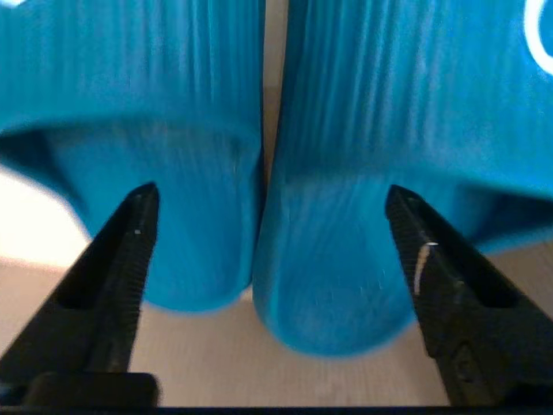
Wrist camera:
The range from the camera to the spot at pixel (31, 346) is 2.3 inches.
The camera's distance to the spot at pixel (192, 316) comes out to 9.0 inches.
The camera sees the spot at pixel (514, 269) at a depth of 9.4 inches.
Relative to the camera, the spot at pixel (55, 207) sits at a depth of 8.2 inches.
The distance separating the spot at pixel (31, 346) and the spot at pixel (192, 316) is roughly 6.9 inches.
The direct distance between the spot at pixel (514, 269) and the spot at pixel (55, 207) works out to 11.2 inches.
